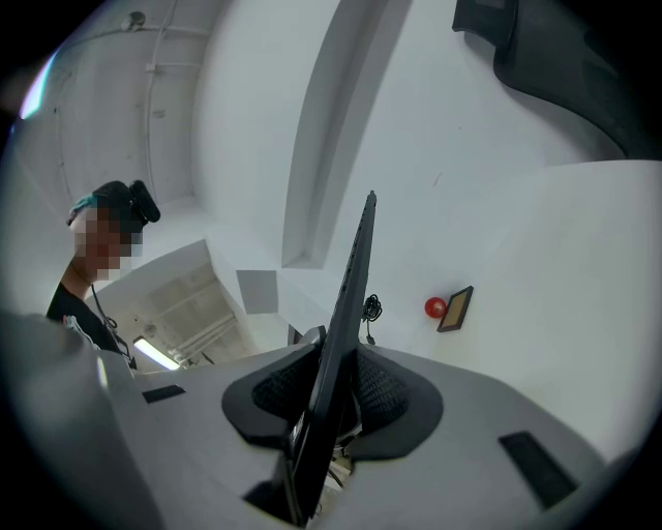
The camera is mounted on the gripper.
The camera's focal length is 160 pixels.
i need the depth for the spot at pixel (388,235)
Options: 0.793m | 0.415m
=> 0.415m
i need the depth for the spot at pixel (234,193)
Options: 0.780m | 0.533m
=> 0.533m
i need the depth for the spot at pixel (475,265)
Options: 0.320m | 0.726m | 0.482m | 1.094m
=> 0.320m
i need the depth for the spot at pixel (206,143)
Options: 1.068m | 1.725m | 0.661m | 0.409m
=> 0.409m
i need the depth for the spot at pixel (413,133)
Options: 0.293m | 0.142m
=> 0.293m
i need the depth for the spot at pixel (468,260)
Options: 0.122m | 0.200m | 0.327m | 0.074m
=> 0.327m
